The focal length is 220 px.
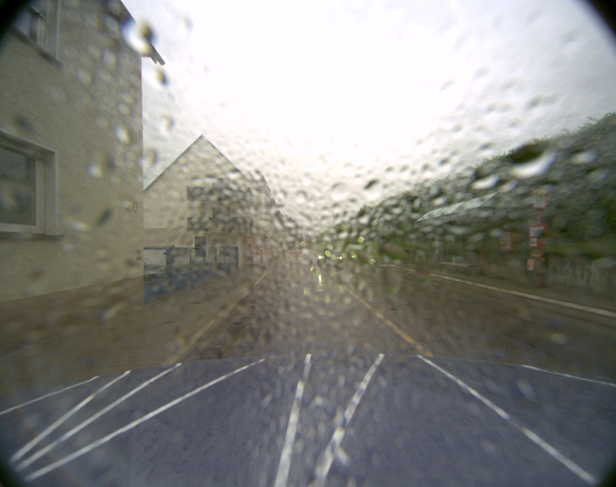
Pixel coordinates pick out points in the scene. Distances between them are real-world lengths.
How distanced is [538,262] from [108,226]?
1121cm

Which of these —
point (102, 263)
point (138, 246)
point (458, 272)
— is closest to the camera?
point (102, 263)

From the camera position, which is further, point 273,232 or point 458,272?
point 273,232

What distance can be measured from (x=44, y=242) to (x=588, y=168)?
13821mm

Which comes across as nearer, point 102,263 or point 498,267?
point 102,263

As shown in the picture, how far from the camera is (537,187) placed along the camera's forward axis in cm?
843

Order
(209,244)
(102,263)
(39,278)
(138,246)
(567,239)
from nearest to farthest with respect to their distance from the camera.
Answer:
1. (39,278)
2. (102,263)
3. (138,246)
4. (567,239)
5. (209,244)

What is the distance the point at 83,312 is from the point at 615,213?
13.9 metres

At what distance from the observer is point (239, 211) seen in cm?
2160

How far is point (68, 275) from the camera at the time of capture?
3746 millimetres

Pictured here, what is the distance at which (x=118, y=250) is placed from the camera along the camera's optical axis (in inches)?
189

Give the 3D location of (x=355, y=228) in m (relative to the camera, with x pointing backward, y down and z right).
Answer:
(-33.47, -2.76, 7.22)

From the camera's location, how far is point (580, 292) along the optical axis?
5693 mm

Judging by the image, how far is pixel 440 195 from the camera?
14.1 meters

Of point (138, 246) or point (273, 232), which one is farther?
point (273, 232)

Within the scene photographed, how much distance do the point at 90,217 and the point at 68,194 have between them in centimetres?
53

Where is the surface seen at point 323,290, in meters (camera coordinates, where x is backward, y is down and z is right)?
(-7.97, 1.63, 0.53)

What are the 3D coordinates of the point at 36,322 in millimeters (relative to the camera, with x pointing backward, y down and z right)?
(-3244, 1148, -4085)

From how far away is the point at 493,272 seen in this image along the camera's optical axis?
8.75 m

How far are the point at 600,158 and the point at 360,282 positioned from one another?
848 cm

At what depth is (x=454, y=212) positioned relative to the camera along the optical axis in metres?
8.89

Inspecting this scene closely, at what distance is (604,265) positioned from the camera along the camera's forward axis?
5.24m

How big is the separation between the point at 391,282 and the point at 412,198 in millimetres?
9638
